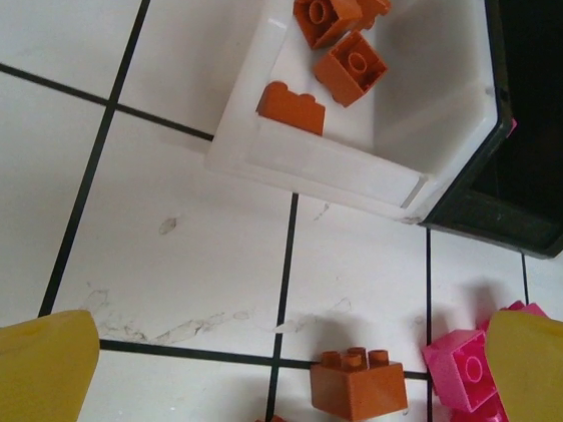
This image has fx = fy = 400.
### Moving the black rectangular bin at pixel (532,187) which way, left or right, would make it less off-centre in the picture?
left

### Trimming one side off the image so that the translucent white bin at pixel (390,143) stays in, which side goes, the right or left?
left

